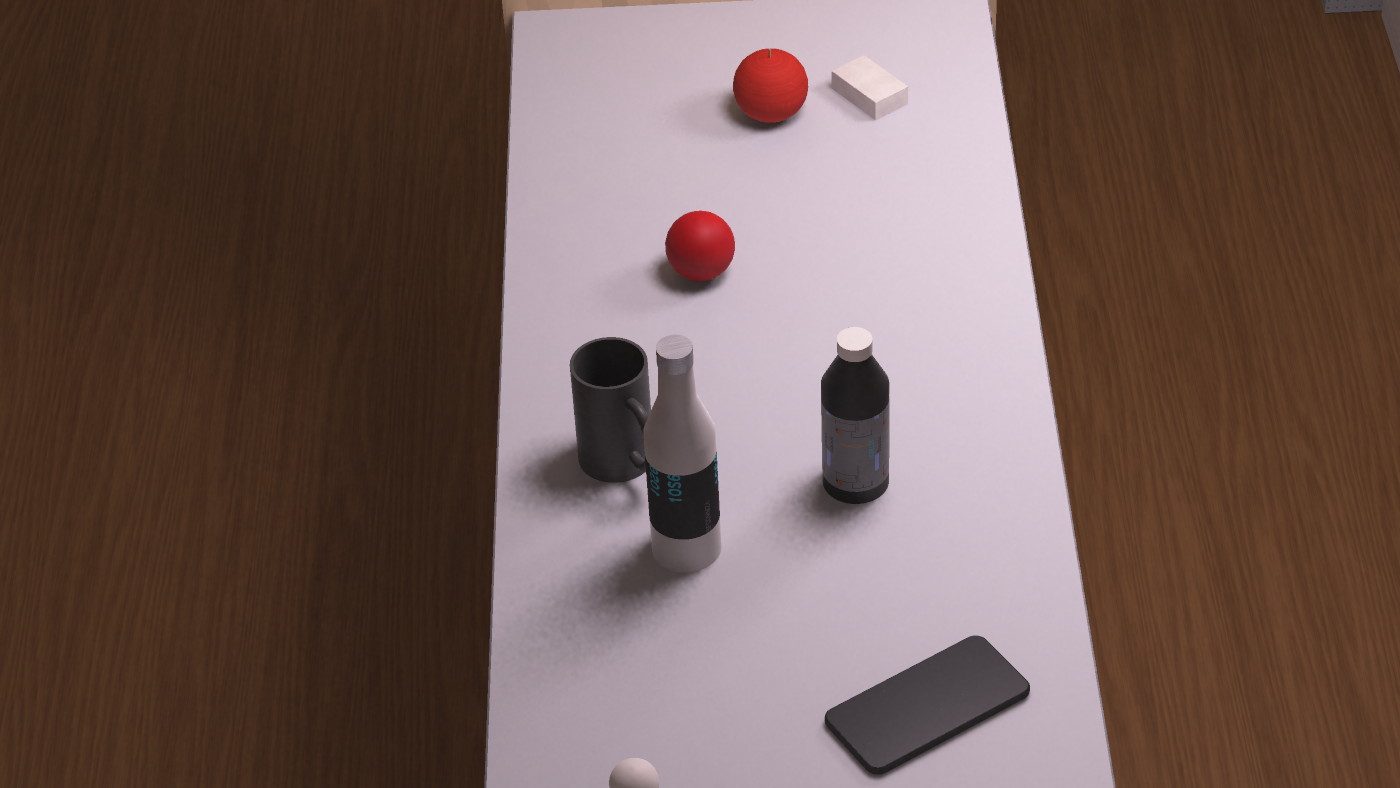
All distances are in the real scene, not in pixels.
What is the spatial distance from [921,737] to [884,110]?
0.829 m

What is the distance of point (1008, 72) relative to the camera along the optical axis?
4353mm

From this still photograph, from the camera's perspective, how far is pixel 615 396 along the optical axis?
8.629 feet

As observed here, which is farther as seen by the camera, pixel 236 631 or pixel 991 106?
pixel 236 631

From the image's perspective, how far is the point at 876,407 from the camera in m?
2.598

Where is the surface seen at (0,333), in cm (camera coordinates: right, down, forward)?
(-91.8, -7.9, 402.2)

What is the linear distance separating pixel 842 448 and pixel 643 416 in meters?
0.173

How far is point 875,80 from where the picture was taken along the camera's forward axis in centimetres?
308.0

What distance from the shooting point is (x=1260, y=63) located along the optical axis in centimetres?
434.4

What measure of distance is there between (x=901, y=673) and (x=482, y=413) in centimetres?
144.5

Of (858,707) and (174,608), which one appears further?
(174,608)

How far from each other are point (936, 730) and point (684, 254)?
23.52 inches

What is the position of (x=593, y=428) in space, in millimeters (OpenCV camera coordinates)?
(-92, 30, 2660)

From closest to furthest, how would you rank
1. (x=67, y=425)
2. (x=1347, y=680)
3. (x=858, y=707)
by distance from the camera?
(x=858, y=707) → (x=1347, y=680) → (x=67, y=425)

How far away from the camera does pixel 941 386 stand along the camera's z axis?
2.774 m

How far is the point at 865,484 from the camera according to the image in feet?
8.702

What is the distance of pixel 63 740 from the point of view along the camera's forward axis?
3.492 m
